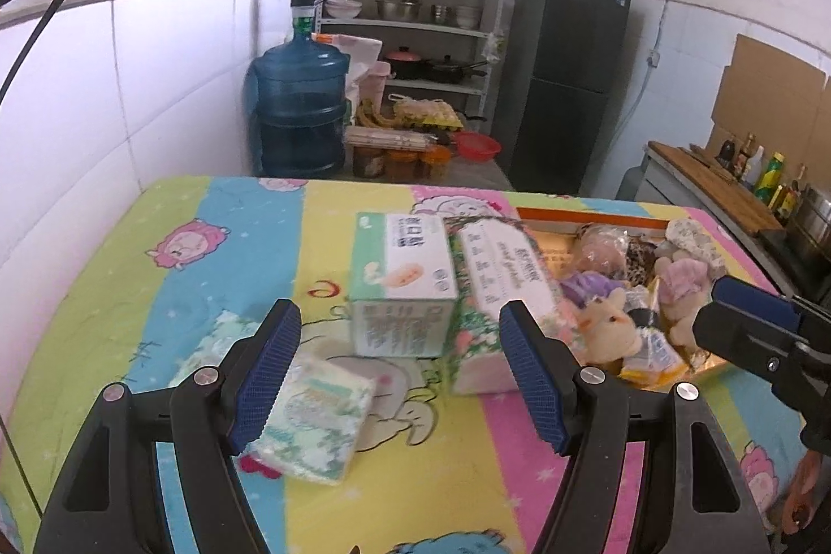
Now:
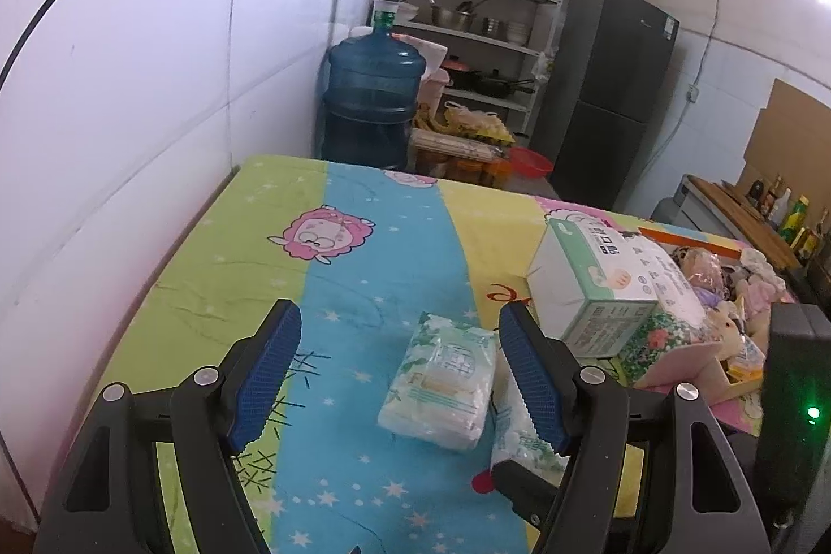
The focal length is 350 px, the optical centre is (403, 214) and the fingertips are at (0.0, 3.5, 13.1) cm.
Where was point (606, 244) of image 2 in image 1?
[410, 235]
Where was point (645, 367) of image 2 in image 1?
[455, 374]
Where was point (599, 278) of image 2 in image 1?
[375, 275]
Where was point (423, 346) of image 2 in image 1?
[207, 336]
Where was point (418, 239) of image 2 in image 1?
[263, 242]
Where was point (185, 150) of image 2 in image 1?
[89, 186]
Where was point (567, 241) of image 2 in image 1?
[359, 235]
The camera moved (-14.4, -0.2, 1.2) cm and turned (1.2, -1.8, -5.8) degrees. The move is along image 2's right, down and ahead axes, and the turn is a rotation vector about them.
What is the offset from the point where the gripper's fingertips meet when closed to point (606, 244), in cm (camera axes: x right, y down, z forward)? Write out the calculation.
Match in image 1: (410, 235)
Lens distortion: too large to triangulate
Estimated depth ≈ 23.2 cm
Right of the camera ≈ 15.4 cm
Down from the camera ≈ 2.3 cm
From the fingertips = (right, down, depth) − fingertips = (15.4, 2.3, 23.2) − (0.0, 3.5, 13.1) = (15.4, -1.2, 10.1) cm
Between the fingers? no
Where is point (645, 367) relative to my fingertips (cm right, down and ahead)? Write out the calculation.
Match in image 1: (455, 374)
Lens distortion: too large to triangulate
Estimated depth ≈ 18.6 cm
Right of the camera ≈ 17.2 cm
Down from the camera ≈ 10.9 cm
From the fingertips = (right, down, depth) − fingertips = (17.2, 10.9, 18.6) − (0.0, 3.5, 13.1) = (17.2, 7.4, 5.5) cm
Between the fingers? no
